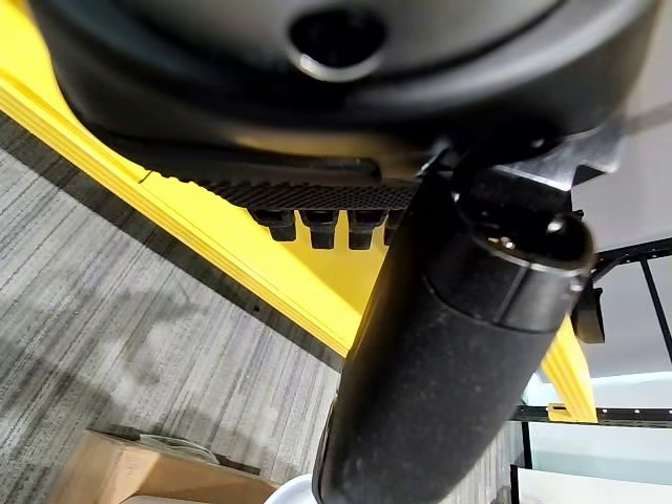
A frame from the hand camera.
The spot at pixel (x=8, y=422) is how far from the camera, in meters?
0.398
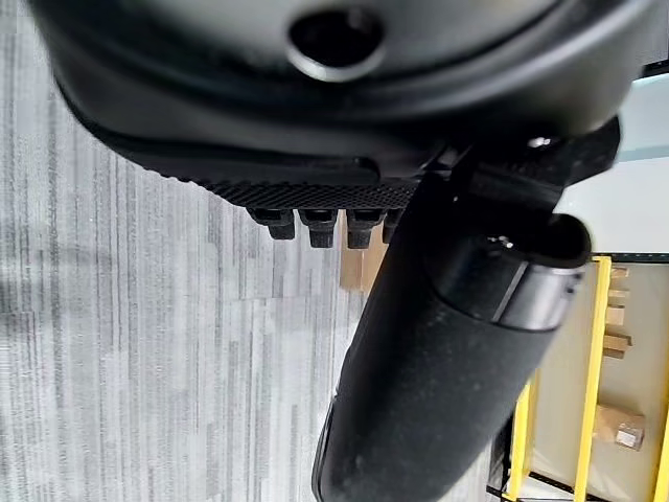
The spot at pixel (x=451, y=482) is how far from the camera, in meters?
0.097
